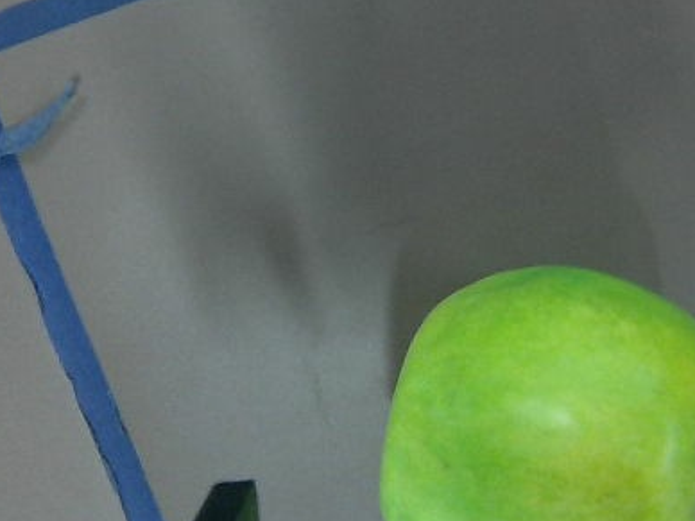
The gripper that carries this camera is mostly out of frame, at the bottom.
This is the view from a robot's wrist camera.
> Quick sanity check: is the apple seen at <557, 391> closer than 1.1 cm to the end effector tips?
No.
